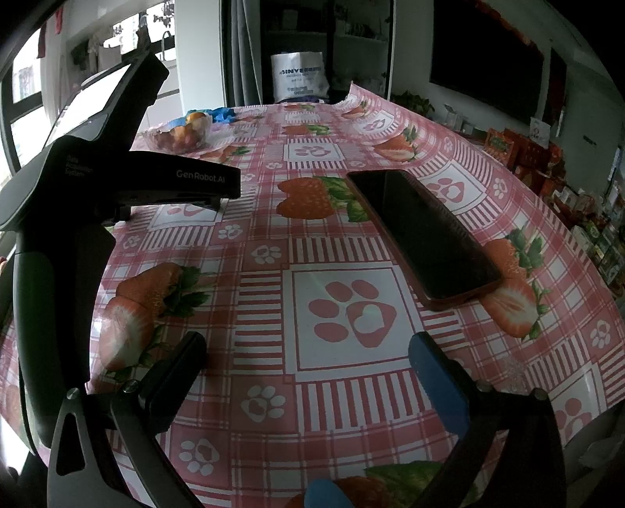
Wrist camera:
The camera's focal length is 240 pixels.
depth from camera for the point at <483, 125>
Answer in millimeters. 1687 millimeters.
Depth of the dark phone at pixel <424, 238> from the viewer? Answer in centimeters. 15.9 centimeters.
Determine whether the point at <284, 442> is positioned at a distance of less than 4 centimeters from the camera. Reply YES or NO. NO.
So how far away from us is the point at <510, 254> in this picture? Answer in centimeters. 14.0 centimeters.
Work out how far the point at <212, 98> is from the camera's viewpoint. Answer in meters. 1.051 meters.
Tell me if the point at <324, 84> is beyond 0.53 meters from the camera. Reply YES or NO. YES.
